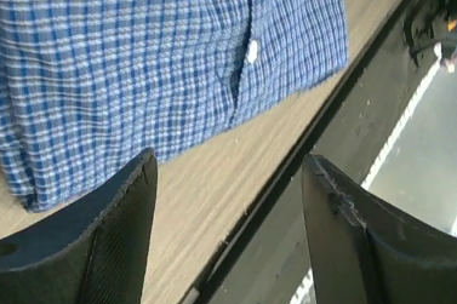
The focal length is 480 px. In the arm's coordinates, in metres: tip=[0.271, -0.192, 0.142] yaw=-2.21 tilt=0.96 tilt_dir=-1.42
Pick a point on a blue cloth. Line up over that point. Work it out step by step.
Blue cloth: at (133, 15)
Spot straight below the gripper: (80, 101)
Error right in the image ≈ 0.026 m
Error up in the image ≈ 0.038 m
Image right, in the arm's axes = (cos(yaw), sin(yaw)) = (cos(-2.21), sin(-2.21)) = (-0.597, -0.803)
Image up, in the arm's axes = (-sin(yaw), cos(yaw)) = (0.803, -0.597)
Move = error right * image right + error up * image up = 0.026 * (-0.597, -0.803) + 0.038 * (0.803, -0.597) = (0.015, -0.044) m
New position = tip + move = (0.271, -0.192) + (0.015, -0.044) = (0.286, -0.236) m
Length of the move = sqrt(0.015^2 + (-0.044)^2) = 0.046 m
Lined up already (within 0.02 m)? 0.046 >= 0.02, so no
